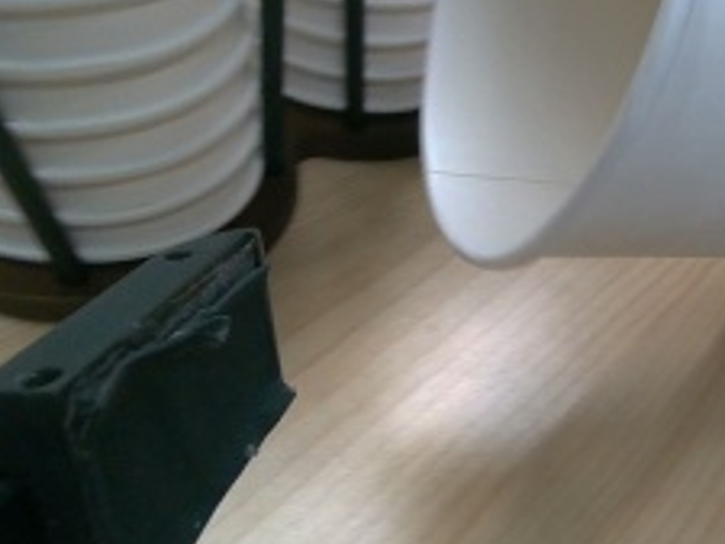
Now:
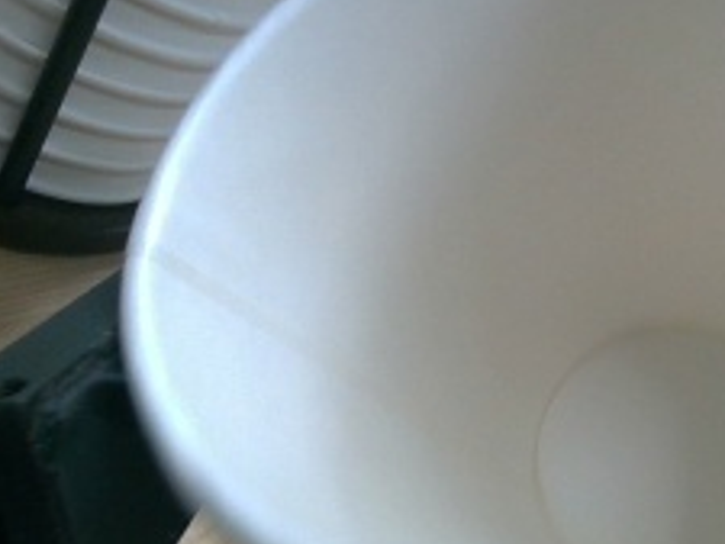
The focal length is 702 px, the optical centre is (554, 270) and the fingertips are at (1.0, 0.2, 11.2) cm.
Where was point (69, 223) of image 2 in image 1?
[404, 130]
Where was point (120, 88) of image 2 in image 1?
[399, 4]
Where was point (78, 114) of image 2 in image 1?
[379, 38]
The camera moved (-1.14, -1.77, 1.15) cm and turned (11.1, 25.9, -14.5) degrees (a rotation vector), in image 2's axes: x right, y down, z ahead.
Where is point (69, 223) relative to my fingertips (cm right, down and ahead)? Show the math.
Match in image 1: (404, 130)
Lens distortion: small
Corrected for the turn = (404, 130) rotated by (-11.1, -25.9, 14.5) degrees = (55, 169)
Disparity in y = 169 - 223 = -54 px
Pixels from centre = 169 - 270 = -101 px
Depth = (focal length * move down - pixels from centre * move ahead) / disparity = (702 * (-1.77) - (-101) * 1.15) / (-54) = (-1242.54 - (-116.15)) / (-54) = -1126.39 / (-54) = 20.9 cm
Right of the camera: about -14.6 cm
Down from the camera: about -1.4 cm
From the fingertips = (right, down, depth) - fingertips = (-14.6, -1.4, 20.9) - (1.0, 0.2, 11.2) = (-15.6, -1.6, 9.7) cm
Would closing now pinch that exact spot? no
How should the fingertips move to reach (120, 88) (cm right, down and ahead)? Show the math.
Match in image 1: (399, 4)
Lens distortion: small
Corrected for the turn = (399, 4) rotated by (-11.1, -25.9, 14.5) degrees = (101, 36)
Disparity in y = 36 - 88 = -52 px
Pixels from centre = 36 - 270 = -234 px
Depth = (focal length * move down - pixels from centre * move ahead) / disparity = (702 * (-1.77) - (-234) * 1.15) / (-52) = (-1242.54 - (-269.1)) / (-52) = -973.44 / (-52) = 18.7 cm
Right of the camera = (x - centre x) * depth / focal length = (120 - 554) * 18.7 / 702 = -11.6 cm
Down from the camera = (y - centre y) * depth / focal length = (88 - 270) * 18.7 / 702 = -4.8 cm
From the fingertips = (right, down, depth) - fingertips = (-11.6, -4.8, 18.7) - (1.0, 0.2, 11.2) = (-12.6, -5.0, 7.5) cm
Would closing now pinch that exact spot? no
